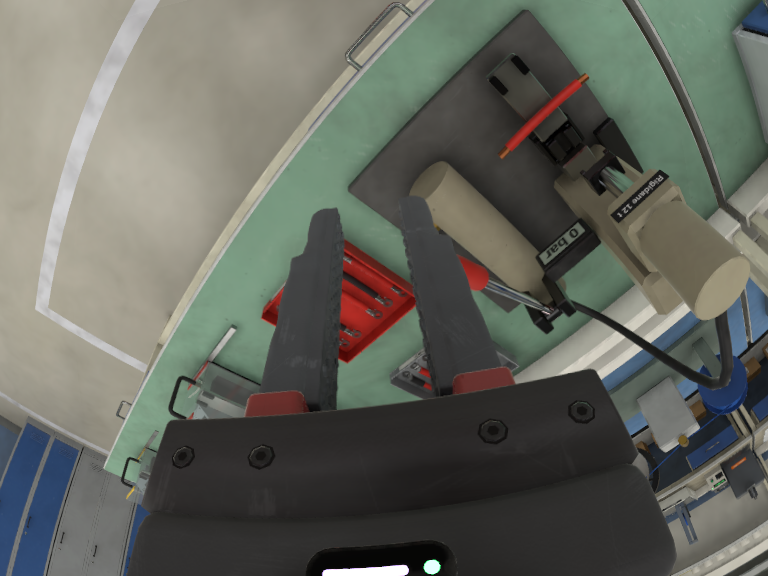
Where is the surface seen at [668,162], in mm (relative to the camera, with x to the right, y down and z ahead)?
(497, -219, 542)

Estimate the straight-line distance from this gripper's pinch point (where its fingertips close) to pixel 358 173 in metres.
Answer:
0.395

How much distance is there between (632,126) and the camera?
503mm

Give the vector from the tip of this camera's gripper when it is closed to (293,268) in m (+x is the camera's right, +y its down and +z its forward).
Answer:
(-0.023, 0.023, -0.041)

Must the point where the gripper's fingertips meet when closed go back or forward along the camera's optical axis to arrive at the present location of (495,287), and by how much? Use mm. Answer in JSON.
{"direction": "forward", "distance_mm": 214}

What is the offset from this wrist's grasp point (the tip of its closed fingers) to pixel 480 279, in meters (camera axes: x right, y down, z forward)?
(0.091, 0.021, 0.176)

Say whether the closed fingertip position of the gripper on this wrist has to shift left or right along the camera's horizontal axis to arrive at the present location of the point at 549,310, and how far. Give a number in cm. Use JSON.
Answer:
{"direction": "right", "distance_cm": 23.7}

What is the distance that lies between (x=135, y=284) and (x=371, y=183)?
1.625m

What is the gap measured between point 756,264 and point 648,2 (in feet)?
1.668

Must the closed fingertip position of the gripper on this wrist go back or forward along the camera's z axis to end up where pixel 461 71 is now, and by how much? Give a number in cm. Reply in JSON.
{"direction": "forward", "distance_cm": 27.5}

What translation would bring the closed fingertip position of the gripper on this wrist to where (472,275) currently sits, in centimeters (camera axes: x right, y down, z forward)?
(8.1, 1.8, 16.4)

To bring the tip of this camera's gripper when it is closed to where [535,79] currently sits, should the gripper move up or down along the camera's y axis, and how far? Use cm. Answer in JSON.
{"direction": "up", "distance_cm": 22.3}

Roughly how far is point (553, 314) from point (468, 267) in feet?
0.921

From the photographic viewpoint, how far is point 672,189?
0.282 m

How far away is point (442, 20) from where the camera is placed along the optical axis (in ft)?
1.343

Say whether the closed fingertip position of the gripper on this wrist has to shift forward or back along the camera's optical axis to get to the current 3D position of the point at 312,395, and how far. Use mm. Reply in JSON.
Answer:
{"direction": "back", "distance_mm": 84}

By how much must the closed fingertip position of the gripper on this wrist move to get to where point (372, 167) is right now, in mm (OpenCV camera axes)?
(-10, -134, 351)

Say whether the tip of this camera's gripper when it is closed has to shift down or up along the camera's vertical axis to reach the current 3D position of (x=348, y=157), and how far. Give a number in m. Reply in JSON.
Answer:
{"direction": "up", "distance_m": 0.150}

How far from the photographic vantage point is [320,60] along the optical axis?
3.772ft

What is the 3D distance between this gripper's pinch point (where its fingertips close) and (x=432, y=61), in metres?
0.386
